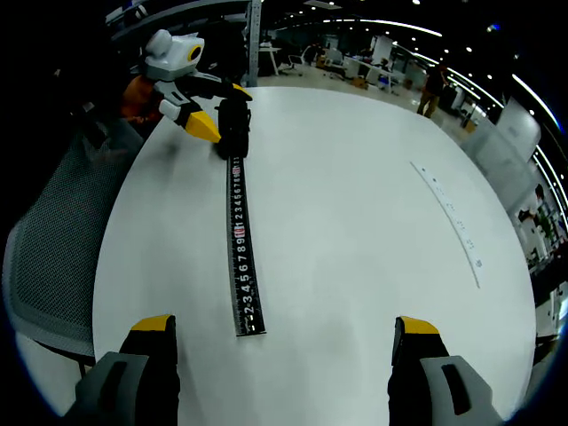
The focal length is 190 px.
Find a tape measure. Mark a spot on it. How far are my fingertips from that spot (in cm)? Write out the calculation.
Where the fingertips would meet: pixel (291, 311), depth: about 12.5 cm
Tape measure: pixel (249, 323), depth: about 14.3 cm
Forward = object depth - fingertip depth = 14.3 - 12.5 = 1.8 cm
Right of the fingertips: about -3.5 cm
Down from the fingertips: about 2.1 cm
Straight-line distance = sqrt(forward^2 + right^2 + down^2) = sqrt(1.8^2 + (-3.5)^2 + 2.1^2) = 4.5 cm
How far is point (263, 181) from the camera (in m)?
0.239
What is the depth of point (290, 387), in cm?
12.3
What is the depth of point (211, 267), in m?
0.177
